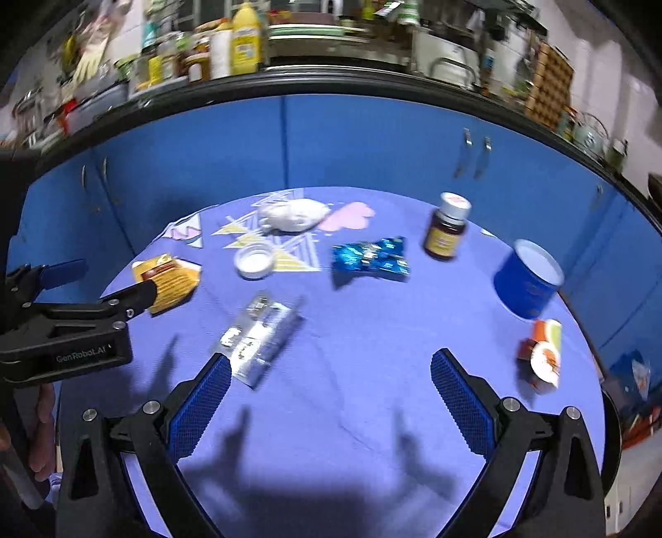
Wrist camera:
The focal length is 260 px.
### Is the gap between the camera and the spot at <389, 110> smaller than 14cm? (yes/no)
No.

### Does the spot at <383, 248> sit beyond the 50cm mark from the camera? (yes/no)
No.

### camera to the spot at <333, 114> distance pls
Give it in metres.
Roughly 0.34m.

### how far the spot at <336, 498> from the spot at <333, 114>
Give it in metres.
Roughly 0.46m.

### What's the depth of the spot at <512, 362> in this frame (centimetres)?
Roughly 18cm.

